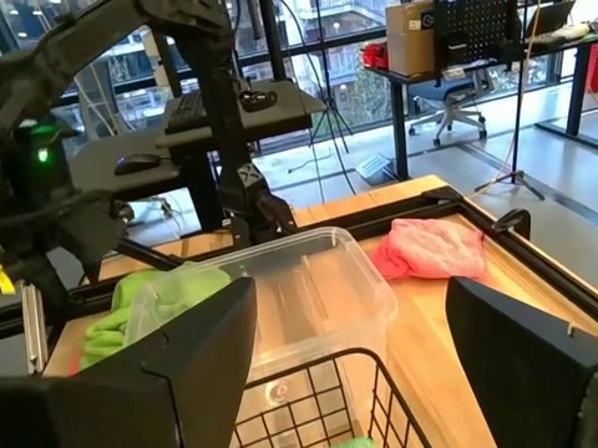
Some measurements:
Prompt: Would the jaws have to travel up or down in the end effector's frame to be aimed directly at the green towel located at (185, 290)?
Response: Down.

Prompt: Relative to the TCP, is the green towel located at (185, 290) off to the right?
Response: no

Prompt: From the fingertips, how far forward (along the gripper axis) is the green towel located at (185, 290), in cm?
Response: About 35 cm.

